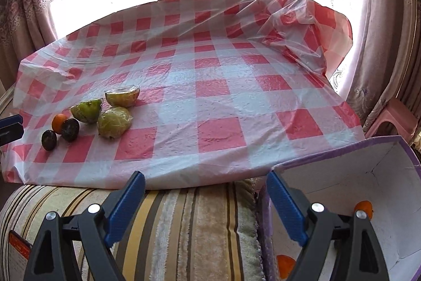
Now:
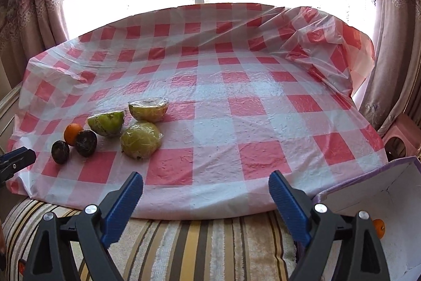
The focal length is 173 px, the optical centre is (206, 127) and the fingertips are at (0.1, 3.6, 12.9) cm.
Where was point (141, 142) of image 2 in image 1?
[112, 124]
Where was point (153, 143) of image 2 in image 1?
[122, 124]
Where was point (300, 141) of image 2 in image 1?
[261, 117]
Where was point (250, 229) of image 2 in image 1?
[203, 199]
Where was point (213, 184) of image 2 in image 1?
[169, 157]
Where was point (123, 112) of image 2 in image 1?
[100, 100]
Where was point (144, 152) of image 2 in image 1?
[115, 132]
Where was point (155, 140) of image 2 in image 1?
[125, 122]
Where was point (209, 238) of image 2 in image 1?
[162, 204]
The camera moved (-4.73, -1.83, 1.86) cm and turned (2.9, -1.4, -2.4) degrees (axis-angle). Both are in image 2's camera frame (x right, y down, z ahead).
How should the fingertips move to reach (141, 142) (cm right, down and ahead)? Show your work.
Match in image 1: (112, 124)
Lens distortion: too large to triangulate
Depth by eye ≈ 20.8 cm
Right of the camera ≈ -8.2 cm
Down from the camera ≈ 1.9 cm
Offset = (right, down, depth) - fingertips = (-8.2, 1.9, 20.8) - (0.1, 3.6, 12.9) = (-8.3, -1.7, 7.9) cm
If I closed now, would that point be between the fingertips? no
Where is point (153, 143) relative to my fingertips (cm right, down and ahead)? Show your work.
Match in image 1: (122, 124)
Lens distortion: too large to triangulate
Depth by eye ≈ 21.6 cm
Right of the camera ≈ -6.9 cm
Down from the camera ≈ 2.0 cm
Offset = (right, down, depth) - fingertips = (-6.9, 2.0, 21.6) - (0.1, 3.6, 12.9) = (-7.0, -1.6, 8.7) cm
If I closed now, would that point be between the fingertips? no
